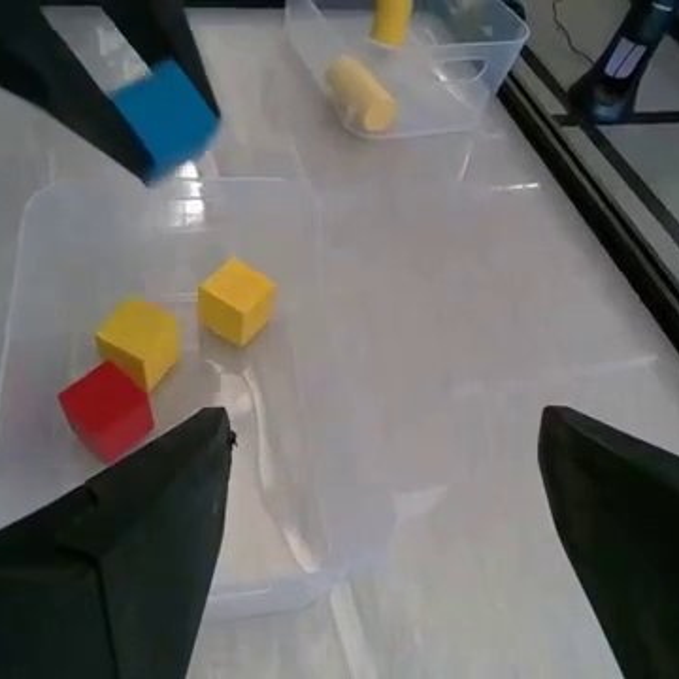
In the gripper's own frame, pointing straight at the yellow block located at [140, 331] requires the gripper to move down.
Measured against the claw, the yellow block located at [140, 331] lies left.
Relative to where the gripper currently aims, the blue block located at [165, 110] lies 0.068 m left and 0.056 m up.
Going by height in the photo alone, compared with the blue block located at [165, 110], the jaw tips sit lower.
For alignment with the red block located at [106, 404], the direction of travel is left.
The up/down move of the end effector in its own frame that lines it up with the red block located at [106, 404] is 0.067 m down.
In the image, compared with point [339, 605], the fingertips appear higher.
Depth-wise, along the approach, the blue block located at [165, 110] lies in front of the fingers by 0.140 m.
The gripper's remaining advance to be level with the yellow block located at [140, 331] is 0.188 m.
